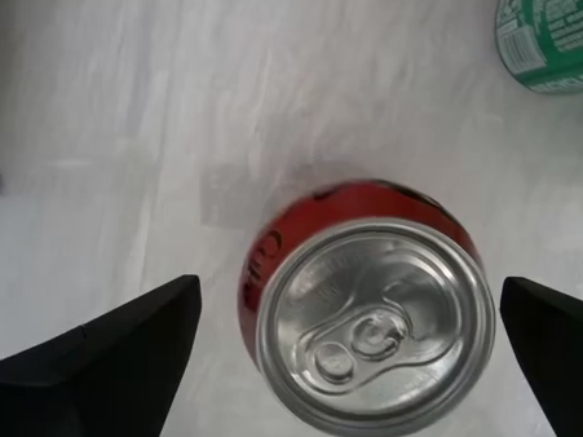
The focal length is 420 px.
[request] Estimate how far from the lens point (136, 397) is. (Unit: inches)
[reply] 3.0 inches
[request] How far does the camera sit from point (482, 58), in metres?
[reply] 0.200 metres
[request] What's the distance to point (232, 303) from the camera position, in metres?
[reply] 0.218 metres
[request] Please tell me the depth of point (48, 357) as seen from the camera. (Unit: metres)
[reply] 0.064 metres
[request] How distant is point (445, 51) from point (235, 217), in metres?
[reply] 0.129 metres
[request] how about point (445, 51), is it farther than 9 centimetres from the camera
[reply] yes
